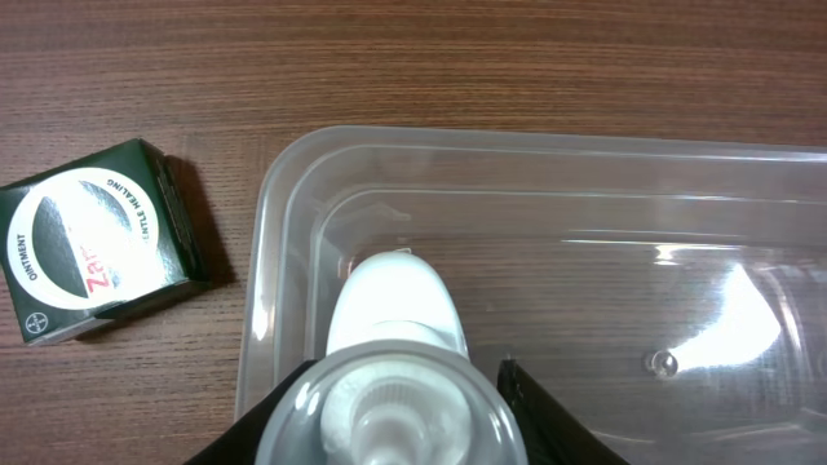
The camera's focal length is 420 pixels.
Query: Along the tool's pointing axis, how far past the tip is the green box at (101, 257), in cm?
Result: 6.9cm.
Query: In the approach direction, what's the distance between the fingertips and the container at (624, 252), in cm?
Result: 10.6cm.
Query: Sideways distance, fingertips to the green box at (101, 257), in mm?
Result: 120mm to the left.
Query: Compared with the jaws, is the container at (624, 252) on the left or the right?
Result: Right.
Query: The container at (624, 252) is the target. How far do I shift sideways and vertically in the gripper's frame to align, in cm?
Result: 10.2cm to the right, then 2.5cm down.
